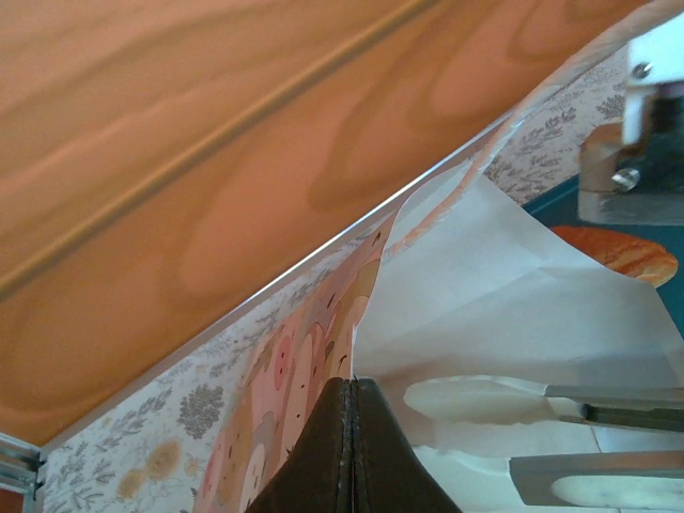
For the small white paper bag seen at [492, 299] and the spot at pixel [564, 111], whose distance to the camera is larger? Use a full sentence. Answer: Of the small white paper bag seen at [492, 299] and the spot at pixel [564, 111], the more remote from the camera is the spot at pixel [564, 111].
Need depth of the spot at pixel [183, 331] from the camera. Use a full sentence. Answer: Seen from the camera, the spot at pixel [183, 331] lies at a depth of 551 mm.
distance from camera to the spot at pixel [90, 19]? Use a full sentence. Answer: The spot at pixel [90, 19] has a depth from the camera of 348 mm.
